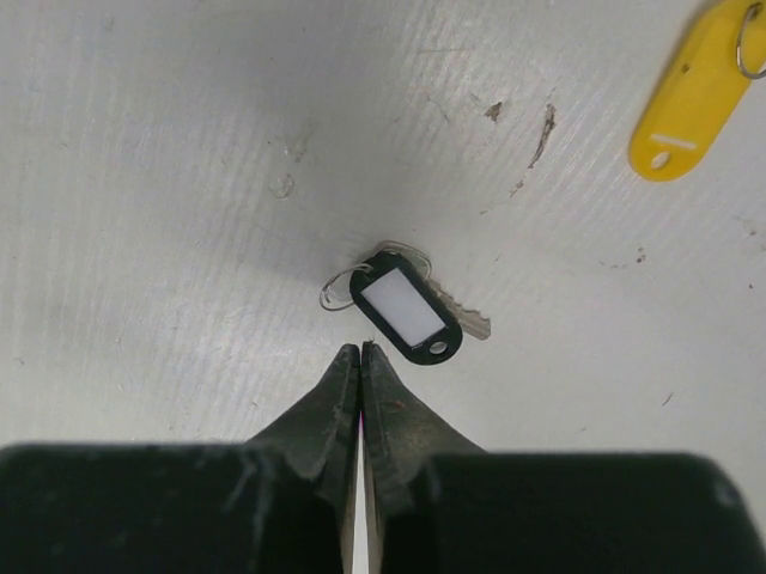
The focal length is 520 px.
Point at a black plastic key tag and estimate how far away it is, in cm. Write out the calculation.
Location: (394, 295)
Endpoints: (383, 332), (430, 287)
Span in the image = sqrt((430 - 383)^2 + (332 - 287)^2) = 65 px
Actual span ≈ 2.2 cm
Depth = focal length * actual span / span in the image = 520 * 2.2 / 65 = 17.6 cm
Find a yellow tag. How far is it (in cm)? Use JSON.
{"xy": [704, 86], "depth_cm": 13.4}
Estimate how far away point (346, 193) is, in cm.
14.9
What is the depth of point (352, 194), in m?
0.149
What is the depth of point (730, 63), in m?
0.131
